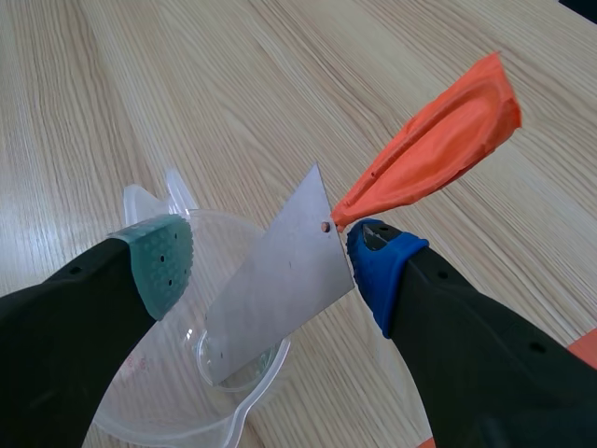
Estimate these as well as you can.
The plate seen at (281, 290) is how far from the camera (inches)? 5.4 inches
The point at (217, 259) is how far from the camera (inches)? 10.0 inches
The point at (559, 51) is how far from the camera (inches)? 12.3 inches
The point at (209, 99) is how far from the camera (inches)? 13.0 inches
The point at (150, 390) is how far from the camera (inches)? 8.6 inches
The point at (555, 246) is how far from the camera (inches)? 9.2 inches
